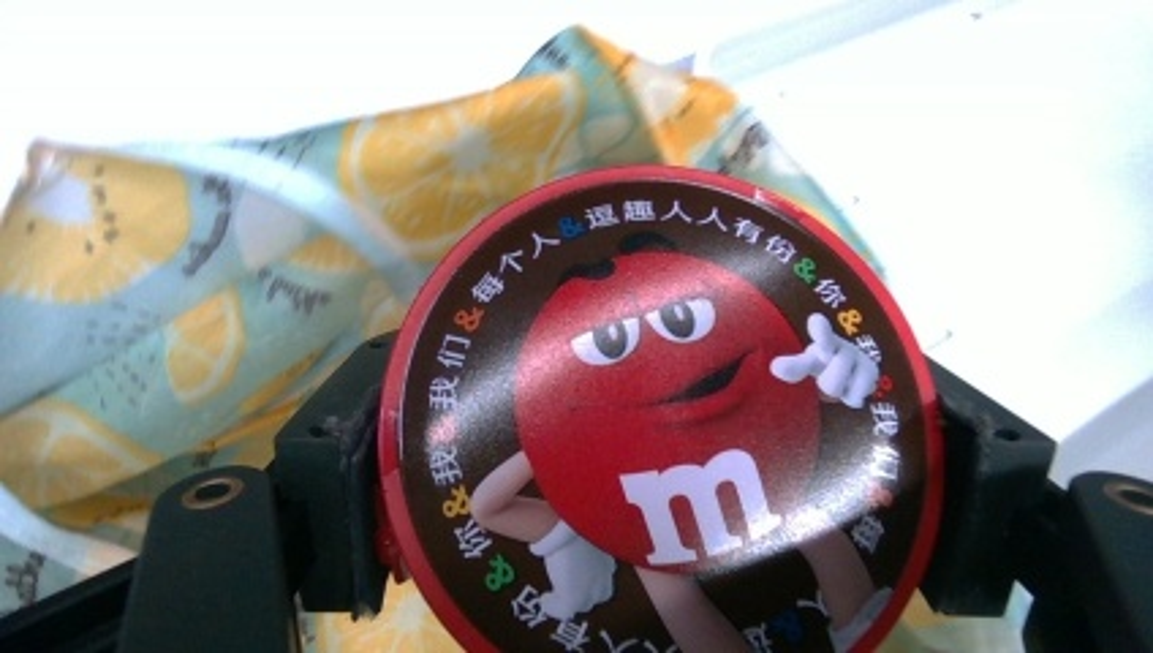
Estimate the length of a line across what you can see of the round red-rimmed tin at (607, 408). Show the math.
Actual size ~ 6.7 cm
Opposite edges: (382, 408), (934, 408)
Size in the image = 934 - 382 = 552 px
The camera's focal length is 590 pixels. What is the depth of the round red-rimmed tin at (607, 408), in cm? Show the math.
Distance = focal length * actual size / size in the image = 590 * 6.7 / 552 = 7.2 cm
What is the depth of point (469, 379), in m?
0.071
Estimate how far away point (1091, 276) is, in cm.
24.3
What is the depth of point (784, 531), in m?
0.069
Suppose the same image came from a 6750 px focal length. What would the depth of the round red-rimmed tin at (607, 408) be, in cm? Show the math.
Distance = focal length * actual size / size in the image = 6750 * 6.7 / 552 = 81.9 cm
